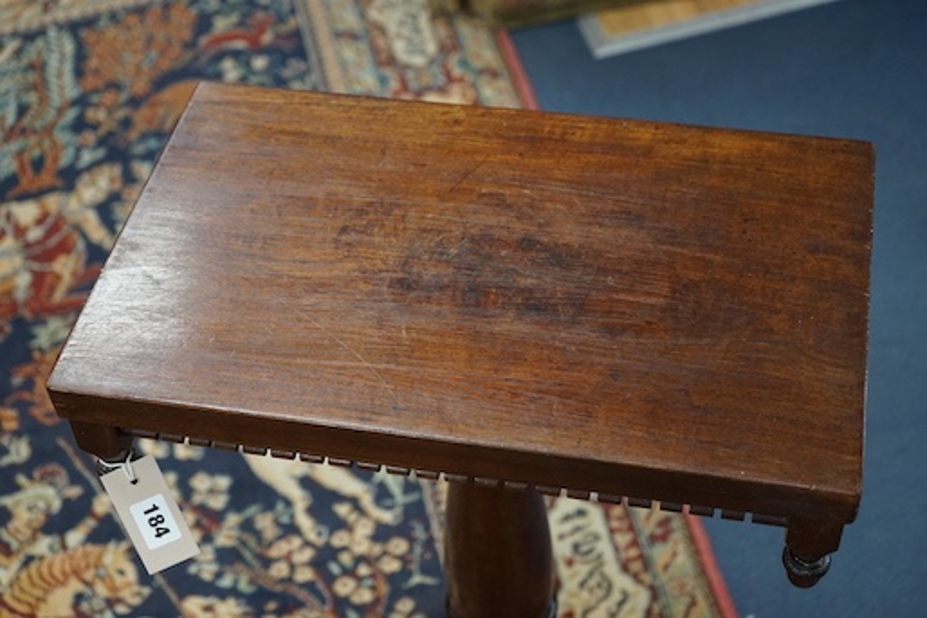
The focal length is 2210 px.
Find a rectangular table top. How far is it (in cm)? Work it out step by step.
Position in the image: (496, 299)
Edge pixels: (107, 271), (864, 328)
Span in the image = sqrt((864 - 107)**2 + (328 - 271)**2) = 759 px
True span ~ 46.3 cm
Distance = focal length * true span / span in the image = 2210 * 46.3 / 759 = 134.8 cm
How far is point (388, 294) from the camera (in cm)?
135.3
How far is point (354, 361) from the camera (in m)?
1.316
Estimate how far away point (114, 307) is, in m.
1.350
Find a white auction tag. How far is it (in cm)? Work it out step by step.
Position in the image: (150, 514)
Edge pixels: (123, 463), (175, 563)
Span in the image = sqrt((175 - 123)**2 + (563 - 463)**2) = 113 px
True span ~ 7.1 cm
Distance = focal length * true span / span in the image = 2210 * 7.1 / 113 = 138.9 cm
